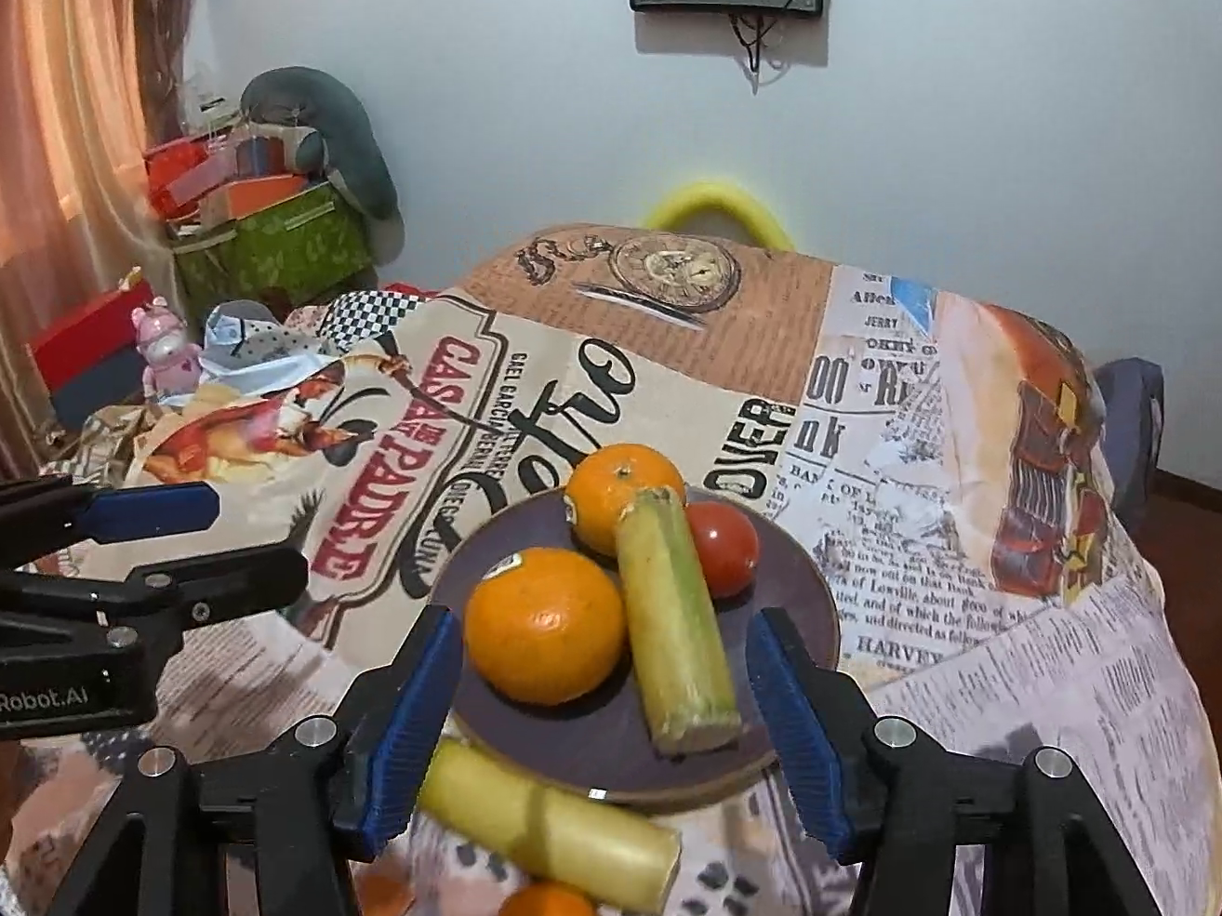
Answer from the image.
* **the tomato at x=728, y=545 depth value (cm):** 26.1
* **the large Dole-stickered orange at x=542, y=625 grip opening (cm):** 6.4
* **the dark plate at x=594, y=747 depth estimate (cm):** 21.6
